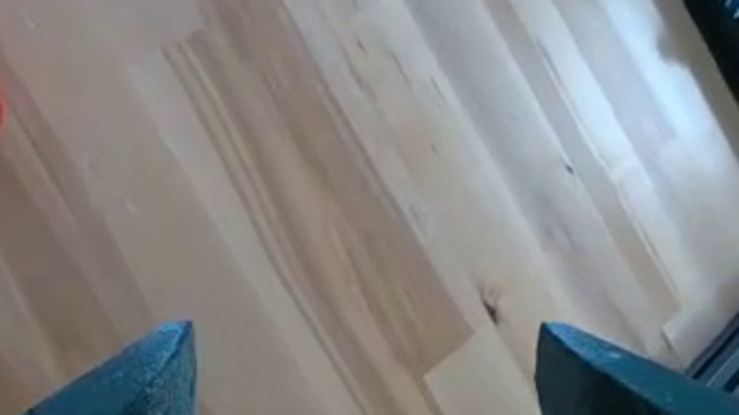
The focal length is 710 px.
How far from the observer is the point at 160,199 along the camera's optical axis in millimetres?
258

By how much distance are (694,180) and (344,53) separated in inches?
8.53

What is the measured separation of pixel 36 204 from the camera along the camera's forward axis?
0.774 ft

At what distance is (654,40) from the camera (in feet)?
1.35

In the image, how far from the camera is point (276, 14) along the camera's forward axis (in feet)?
0.98

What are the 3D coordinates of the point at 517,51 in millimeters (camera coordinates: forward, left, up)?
(360, -72, 77)

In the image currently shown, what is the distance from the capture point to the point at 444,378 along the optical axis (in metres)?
0.30

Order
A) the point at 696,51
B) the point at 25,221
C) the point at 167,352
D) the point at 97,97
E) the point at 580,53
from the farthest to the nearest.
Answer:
the point at 696,51 → the point at 580,53 → the point at 97,97 → the point at 25,221 → the point at 167,352

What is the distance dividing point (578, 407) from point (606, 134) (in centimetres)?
30.6

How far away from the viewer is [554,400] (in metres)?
0.10

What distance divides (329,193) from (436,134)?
0.207ft

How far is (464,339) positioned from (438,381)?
0.074 ft

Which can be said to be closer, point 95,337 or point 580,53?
point 95,337

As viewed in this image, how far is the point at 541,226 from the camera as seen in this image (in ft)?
1.13

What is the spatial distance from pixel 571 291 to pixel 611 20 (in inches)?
6.05

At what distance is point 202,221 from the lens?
0.866 feet

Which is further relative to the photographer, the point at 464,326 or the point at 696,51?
the point at 696,51

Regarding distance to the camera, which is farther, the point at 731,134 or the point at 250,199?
the point at 731,134

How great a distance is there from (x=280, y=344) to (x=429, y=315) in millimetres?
69

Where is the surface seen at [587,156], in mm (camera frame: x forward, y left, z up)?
(369, -108, 26)

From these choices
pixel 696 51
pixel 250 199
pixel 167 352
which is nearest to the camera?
pixel 167 352

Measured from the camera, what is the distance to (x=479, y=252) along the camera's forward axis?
325 mm

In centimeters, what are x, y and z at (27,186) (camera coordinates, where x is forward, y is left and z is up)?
(23.6, 11.8, 0.7)
